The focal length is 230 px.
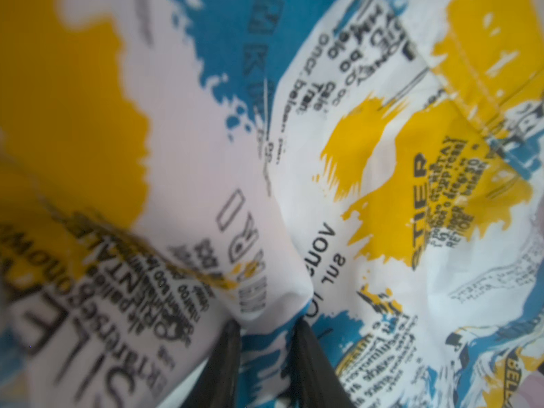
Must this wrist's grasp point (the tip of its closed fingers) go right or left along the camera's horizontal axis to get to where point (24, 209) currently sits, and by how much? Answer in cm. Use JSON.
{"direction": "left", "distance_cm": 6.4}

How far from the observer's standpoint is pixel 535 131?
0.10 m

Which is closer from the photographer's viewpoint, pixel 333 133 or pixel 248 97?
pixel 248 97

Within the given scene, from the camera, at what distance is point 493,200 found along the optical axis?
116mm

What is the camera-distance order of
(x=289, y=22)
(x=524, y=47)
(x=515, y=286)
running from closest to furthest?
(x=289, y=22), (x=524, y=47), (x=515, y=286)

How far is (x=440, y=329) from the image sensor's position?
5.25 inches

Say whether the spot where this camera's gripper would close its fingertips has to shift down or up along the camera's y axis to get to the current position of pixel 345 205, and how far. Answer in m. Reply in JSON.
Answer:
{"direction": "up", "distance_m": 0.050}

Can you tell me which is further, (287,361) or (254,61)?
(287,361)

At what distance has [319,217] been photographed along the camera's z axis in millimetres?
102

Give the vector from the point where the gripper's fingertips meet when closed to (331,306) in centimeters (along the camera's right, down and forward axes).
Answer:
(3.2, -0.3, 2.1)

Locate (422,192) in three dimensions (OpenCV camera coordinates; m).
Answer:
(0.067, -0.005, 0.104)

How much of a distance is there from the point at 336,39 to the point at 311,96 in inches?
0.62

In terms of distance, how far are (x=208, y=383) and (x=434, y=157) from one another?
0.12 metres

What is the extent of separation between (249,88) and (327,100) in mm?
31

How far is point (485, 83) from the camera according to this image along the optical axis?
0.09 m

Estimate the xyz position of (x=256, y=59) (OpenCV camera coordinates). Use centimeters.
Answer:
(-0.4, -3.7, 6.2)

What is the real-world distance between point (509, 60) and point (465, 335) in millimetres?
145

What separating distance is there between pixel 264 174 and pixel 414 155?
0.07 meters

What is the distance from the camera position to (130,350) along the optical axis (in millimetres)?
72

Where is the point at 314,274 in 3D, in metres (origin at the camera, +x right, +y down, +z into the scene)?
(0.020, 0.031, 0.110)

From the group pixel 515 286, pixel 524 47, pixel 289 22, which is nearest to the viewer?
pixel 289 22

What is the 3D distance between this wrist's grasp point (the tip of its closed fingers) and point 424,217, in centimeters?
8.8

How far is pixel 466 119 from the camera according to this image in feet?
0.31

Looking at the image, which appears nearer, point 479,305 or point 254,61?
point 254,61

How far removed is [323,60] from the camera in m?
0.07

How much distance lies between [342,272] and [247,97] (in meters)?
0.09

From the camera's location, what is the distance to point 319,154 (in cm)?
9.0
